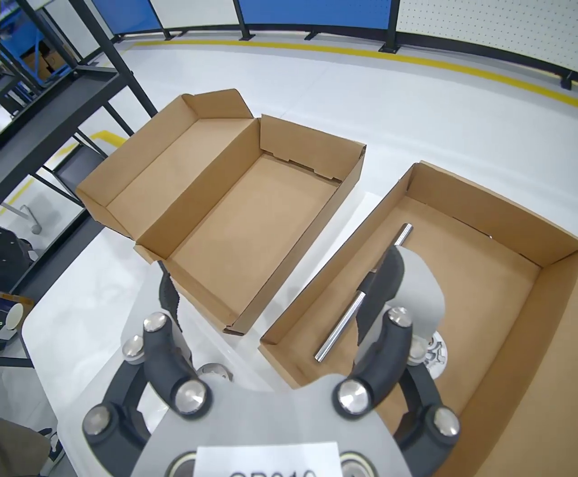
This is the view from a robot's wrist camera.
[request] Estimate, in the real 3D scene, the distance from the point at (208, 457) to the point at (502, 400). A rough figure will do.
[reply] 29 cm
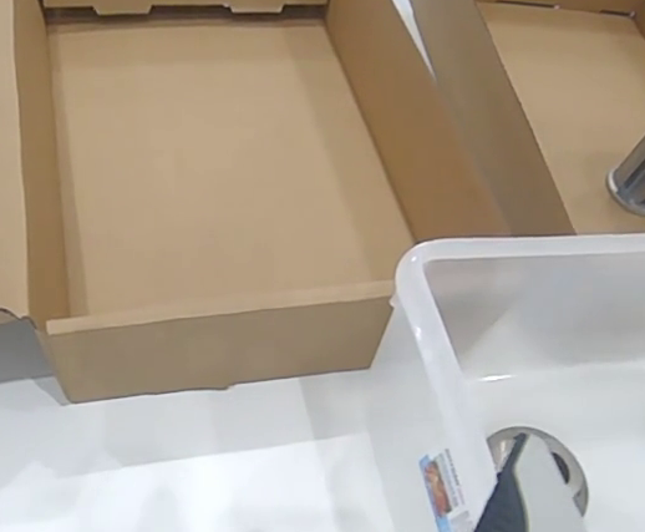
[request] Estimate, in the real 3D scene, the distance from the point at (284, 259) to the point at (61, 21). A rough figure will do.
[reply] 24 cm
